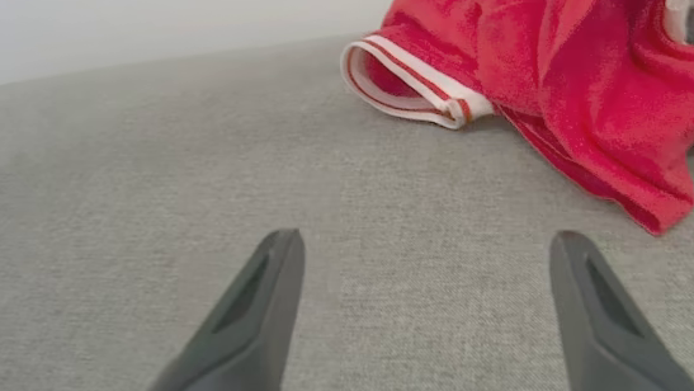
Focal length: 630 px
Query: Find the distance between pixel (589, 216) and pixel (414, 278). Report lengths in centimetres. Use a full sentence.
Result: The straight-line distance between pixel (589, 216) and pixel (414, 278) is 6.8 centimetres.
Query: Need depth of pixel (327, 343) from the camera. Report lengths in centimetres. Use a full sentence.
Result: Looking through the camera, pixel (327, 343) is about 21.7 centimetres away.
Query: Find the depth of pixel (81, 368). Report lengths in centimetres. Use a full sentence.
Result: In this image, the depth of pixel (81, 368) is roughly 24.6 centimetres.
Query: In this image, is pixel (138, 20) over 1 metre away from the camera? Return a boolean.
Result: False
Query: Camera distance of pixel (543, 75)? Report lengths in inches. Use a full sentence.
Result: In camera coordinates, pixel (543, 75) has a depth of 8.0 inches.
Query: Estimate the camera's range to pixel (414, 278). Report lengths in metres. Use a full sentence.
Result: The depth of pixel (414, 278) is 0.225 metres.
